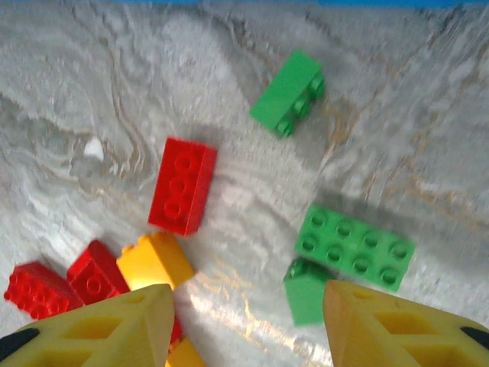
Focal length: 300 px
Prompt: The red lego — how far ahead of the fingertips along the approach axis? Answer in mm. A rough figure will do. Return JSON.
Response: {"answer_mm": 119}

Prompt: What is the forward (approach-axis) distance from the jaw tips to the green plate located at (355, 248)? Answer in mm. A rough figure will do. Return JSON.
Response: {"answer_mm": 73}

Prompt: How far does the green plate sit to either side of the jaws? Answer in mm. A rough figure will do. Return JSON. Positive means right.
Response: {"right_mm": 64}

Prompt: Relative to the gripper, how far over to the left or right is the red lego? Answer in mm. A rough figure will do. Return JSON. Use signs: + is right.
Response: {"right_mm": -43}

